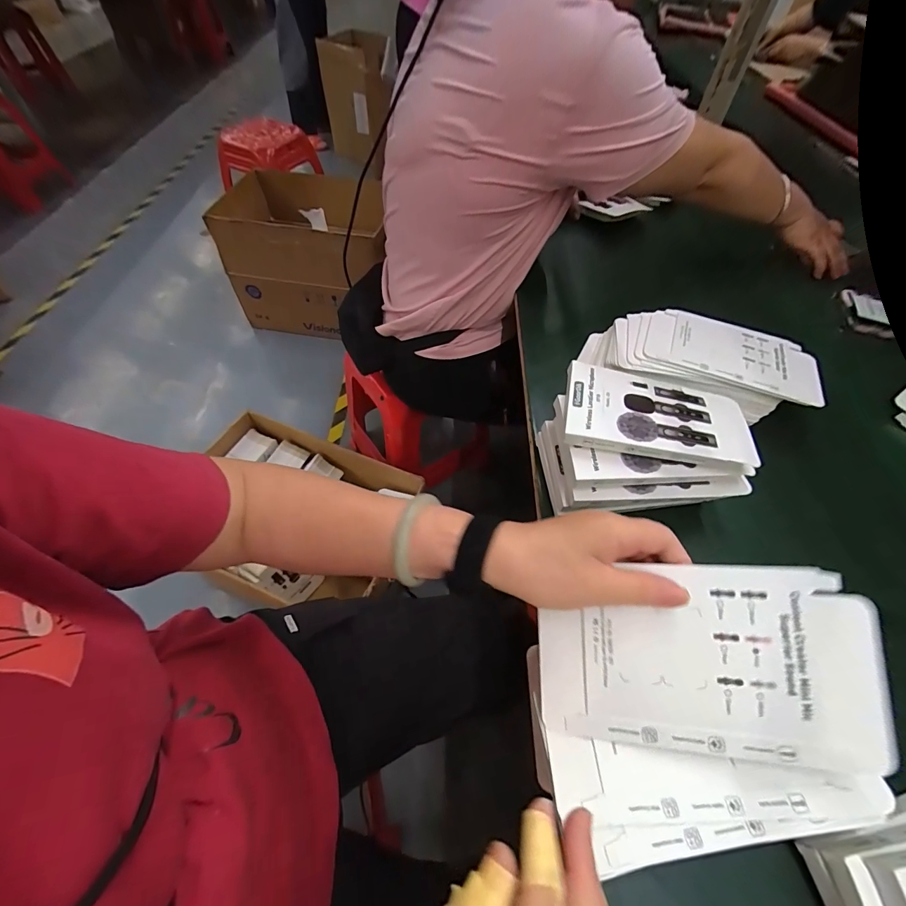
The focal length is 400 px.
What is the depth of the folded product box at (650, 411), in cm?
38.5
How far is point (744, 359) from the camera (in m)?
0.489
